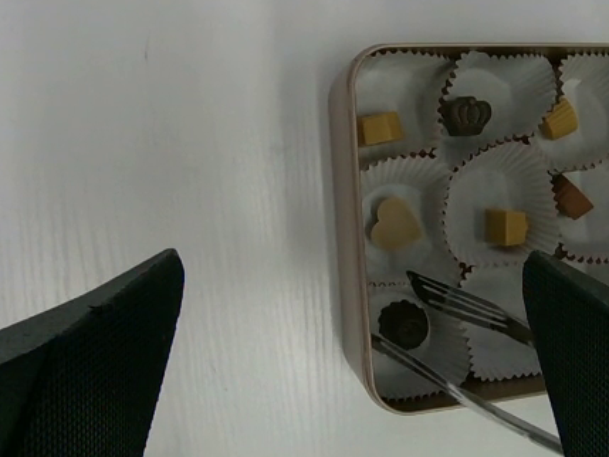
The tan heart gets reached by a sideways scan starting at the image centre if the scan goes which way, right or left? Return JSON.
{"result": "right"}

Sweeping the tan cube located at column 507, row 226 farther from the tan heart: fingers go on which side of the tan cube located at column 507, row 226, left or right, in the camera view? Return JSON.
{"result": "left"}

